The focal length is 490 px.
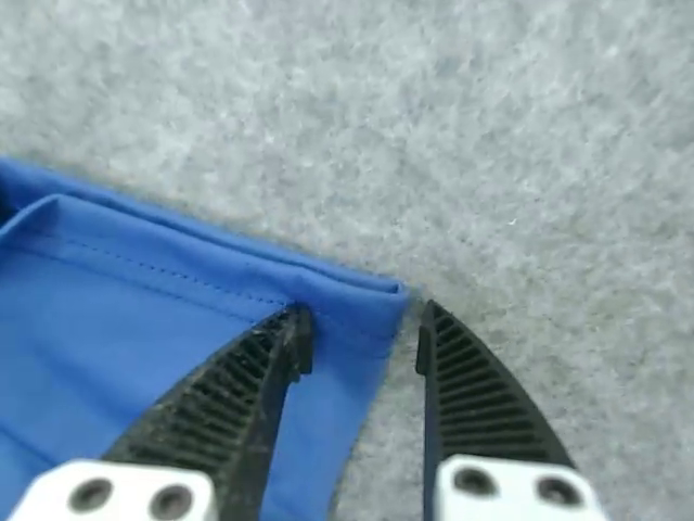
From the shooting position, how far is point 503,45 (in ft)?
0.336

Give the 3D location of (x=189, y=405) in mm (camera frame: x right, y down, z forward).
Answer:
(-28, 28, 92)

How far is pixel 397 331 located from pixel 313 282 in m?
0.025

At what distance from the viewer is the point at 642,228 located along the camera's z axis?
0.116 meters

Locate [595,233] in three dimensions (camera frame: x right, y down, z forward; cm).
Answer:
(6.0, -0.5, 11.6)

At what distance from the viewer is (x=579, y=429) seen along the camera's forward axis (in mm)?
134

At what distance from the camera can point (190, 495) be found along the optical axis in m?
0.072

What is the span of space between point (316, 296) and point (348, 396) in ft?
0.099

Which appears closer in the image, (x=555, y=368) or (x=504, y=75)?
(x=504, y=75)

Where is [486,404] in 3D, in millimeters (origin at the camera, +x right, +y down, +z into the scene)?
(28, 28, 95)

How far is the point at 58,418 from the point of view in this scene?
129 mm

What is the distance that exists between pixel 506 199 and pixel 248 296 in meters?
0.065

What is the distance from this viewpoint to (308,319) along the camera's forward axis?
11.9 centimetres

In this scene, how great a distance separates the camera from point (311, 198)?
11.3 centimetres

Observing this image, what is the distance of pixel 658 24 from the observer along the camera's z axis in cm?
10.1

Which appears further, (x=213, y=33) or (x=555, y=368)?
(x=555, y=368)

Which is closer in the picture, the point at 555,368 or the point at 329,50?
the point at 329,50

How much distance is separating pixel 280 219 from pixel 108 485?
0.062 meters

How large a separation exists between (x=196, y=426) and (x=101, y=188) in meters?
0.058

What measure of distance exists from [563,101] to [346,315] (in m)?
0.067

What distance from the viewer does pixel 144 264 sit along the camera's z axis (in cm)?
11.6
